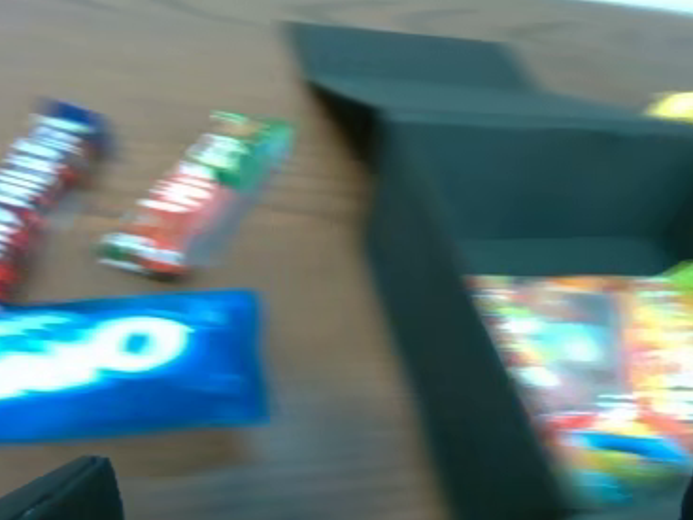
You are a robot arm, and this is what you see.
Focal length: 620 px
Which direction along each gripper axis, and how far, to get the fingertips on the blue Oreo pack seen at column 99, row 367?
It's 9.9 cm left, 4.6 cm down and 9.8 cm forward in the gripper's frame.
